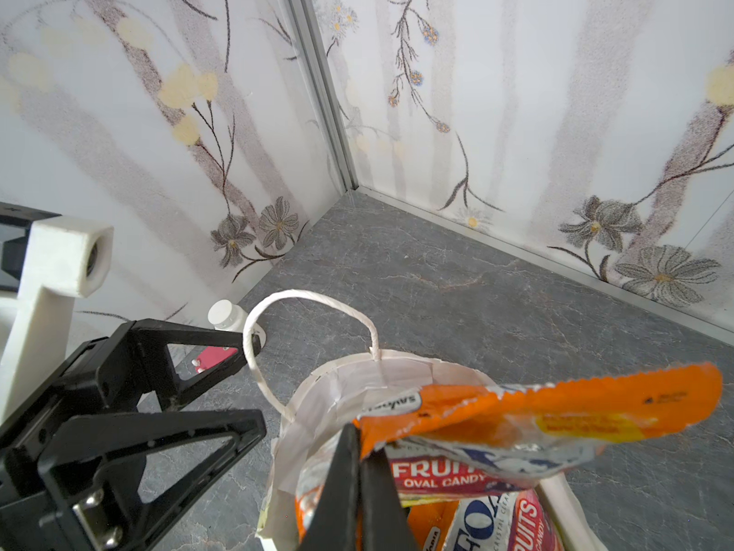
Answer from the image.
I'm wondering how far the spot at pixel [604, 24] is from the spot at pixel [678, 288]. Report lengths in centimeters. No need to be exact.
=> approximately 35 cm
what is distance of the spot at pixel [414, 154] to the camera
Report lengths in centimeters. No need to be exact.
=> approximately 59 cm
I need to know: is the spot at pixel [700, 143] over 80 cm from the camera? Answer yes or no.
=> no
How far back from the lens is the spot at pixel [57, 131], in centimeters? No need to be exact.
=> approximately 35 cm
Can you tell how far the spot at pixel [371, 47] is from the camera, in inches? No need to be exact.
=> approximately 19 in
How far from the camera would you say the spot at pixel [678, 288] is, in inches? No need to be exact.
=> approximately 18 in
